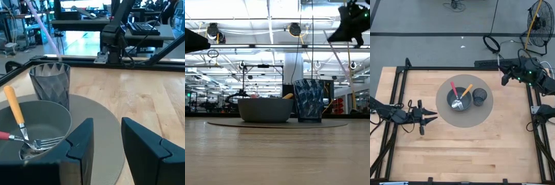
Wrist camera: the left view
Figure out whether the dark ribbed cup at pixel (50, 81) lies left or right of the hand. Reply in plain English.
Left.
Determine if the end effector, advanced 400 mm along its pointing direction, would still be short of the orange-handled fork at pixel (15, 111). Reply YES or NO.
NO.
Along the approach direction, how far is the dark ribbed cup at pixel (50, 81) past the fingertips in mm? No need to be exact. Reply in plain English.
251 mm more.
